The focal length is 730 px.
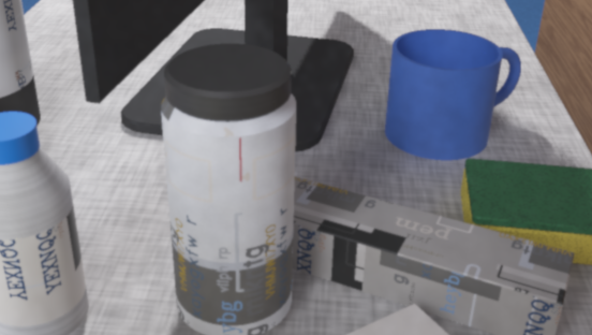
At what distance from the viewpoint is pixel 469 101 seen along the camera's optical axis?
537 mm

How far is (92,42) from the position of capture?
35.0cm

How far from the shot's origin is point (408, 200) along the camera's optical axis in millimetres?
514

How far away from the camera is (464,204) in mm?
492

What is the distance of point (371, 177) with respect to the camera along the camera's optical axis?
0.54m

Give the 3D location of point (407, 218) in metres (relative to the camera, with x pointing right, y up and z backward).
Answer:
(0.066, -0.030, -0.436)

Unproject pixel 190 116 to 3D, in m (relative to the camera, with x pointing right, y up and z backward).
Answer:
(-0.048, 0.023, -0.330)

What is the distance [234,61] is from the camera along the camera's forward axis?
34.6 cm

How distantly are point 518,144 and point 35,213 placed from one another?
1.264 ft

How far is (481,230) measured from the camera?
0.43 m

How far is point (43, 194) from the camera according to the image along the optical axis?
0.35m

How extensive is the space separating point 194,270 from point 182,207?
0.04 m

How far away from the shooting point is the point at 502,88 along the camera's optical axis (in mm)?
606

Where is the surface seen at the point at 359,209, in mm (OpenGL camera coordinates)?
(38, -25, -442)

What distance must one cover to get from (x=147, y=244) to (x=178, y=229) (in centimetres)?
10.7
